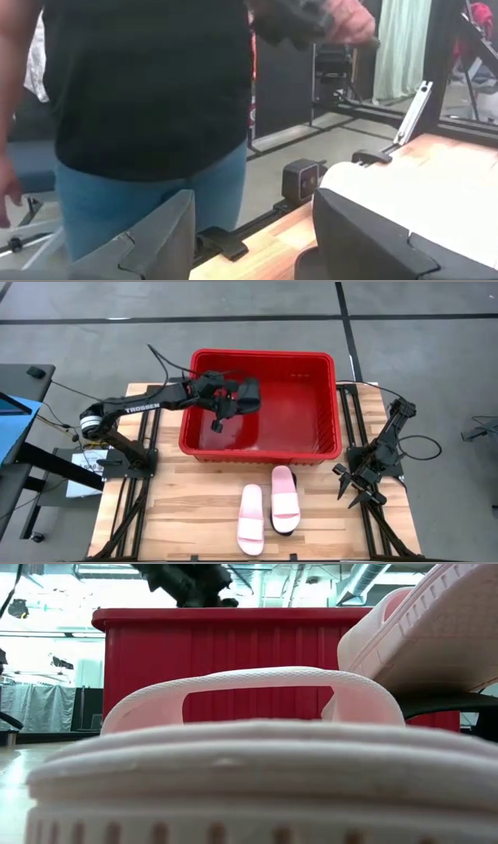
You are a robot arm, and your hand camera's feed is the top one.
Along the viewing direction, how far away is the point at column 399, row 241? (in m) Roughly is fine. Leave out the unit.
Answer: 0.07
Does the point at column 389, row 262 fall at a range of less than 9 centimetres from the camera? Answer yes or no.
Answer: Yes
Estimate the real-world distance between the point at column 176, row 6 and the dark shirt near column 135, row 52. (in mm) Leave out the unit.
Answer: 80
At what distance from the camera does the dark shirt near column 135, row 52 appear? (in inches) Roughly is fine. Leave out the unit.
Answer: 18
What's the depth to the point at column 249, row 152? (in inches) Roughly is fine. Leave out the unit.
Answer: 121
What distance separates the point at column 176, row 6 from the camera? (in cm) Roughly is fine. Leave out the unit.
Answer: 45
